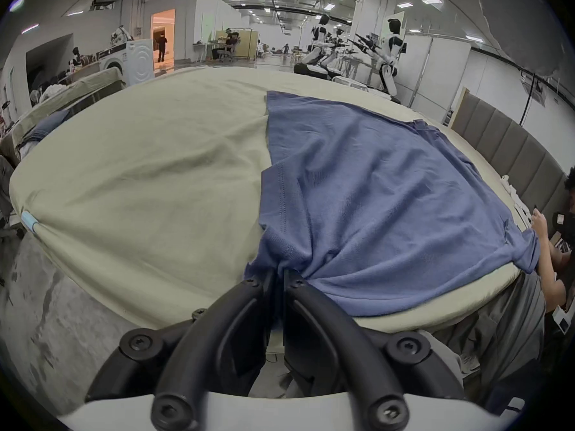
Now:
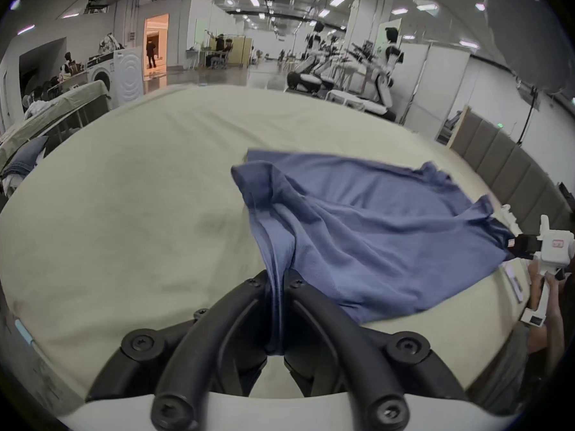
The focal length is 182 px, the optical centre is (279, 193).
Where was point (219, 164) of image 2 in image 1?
[244, 100]
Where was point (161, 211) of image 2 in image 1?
[201, 118]
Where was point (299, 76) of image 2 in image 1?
[306, 67]
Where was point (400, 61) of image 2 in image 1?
[403, 51]
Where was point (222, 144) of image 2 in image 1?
[244, 93]
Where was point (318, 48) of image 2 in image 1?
[324, 40]
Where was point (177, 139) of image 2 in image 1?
[206, 91]
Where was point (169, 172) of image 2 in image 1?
[204, 103]
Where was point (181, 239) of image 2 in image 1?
[218, 128]
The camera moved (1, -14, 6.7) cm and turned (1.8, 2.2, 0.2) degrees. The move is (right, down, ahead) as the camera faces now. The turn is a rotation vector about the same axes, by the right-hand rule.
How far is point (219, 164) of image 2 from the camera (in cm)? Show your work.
Match in image 1: (244, 100)
Lens distortion: too large to triangulate
Depth by eye ≈ 29.5 cm
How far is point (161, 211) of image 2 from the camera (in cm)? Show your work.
Match in image 1: (201, 118)
Lens distortion: too large to triangulate
Depth by eye ≈ 20.3 cm
